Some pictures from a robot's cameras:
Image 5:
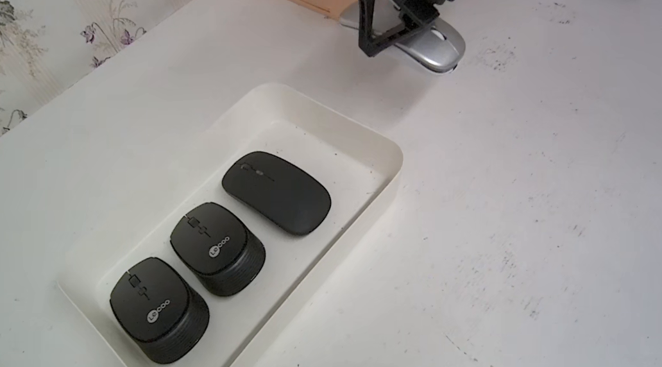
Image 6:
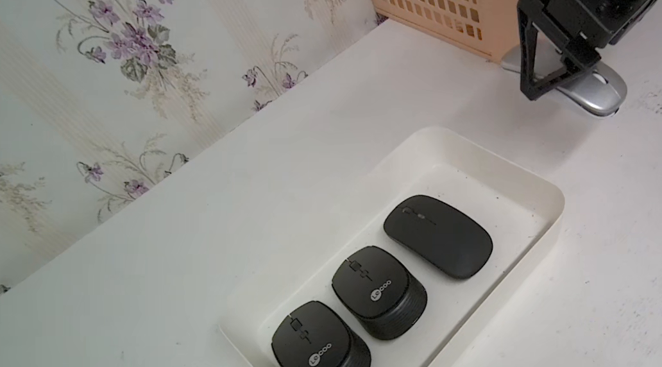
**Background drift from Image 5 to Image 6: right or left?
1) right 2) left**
1

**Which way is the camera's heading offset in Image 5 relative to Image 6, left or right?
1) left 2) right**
2

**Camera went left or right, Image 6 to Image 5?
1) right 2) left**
1

